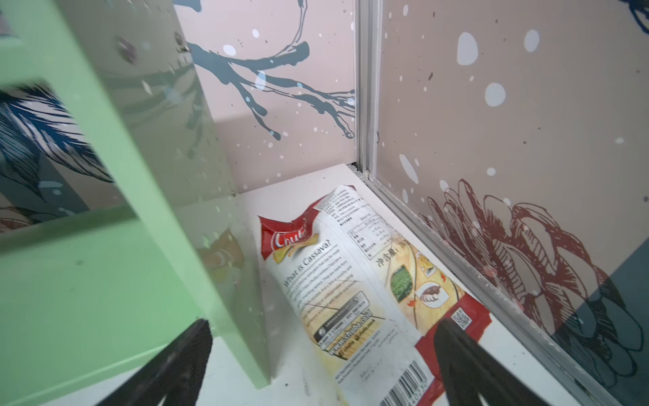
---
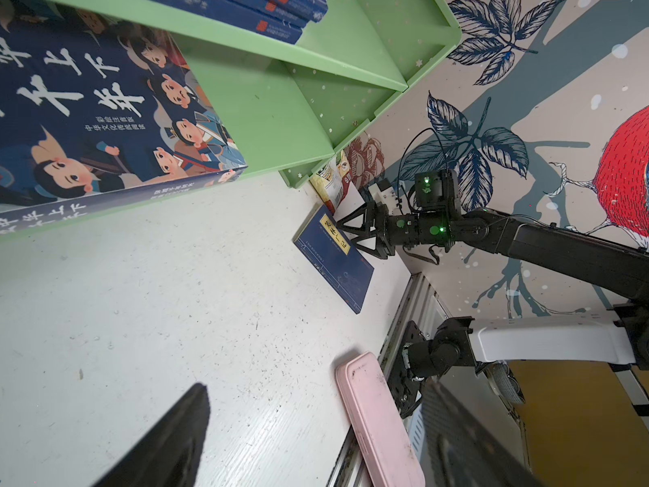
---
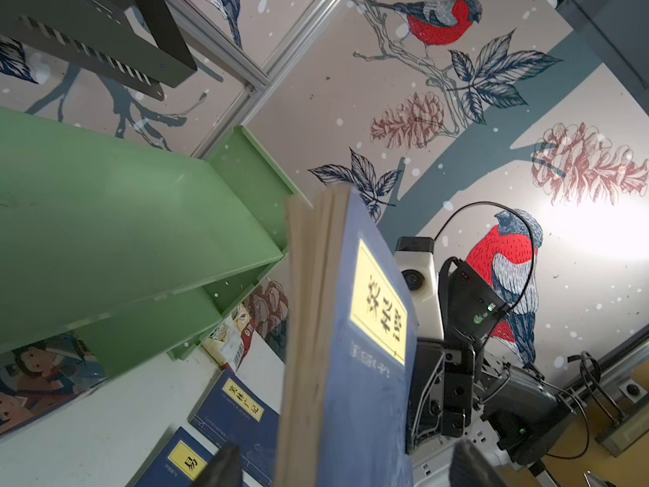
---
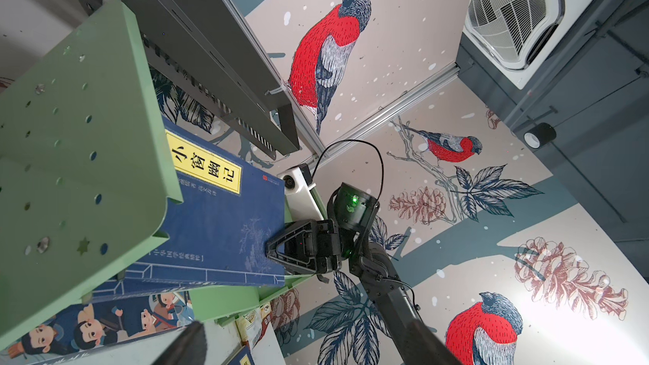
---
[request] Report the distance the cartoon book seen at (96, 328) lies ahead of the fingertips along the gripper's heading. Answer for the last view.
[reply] 11.5 cm
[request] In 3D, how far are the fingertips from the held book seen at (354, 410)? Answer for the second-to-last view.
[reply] 1.7 cm
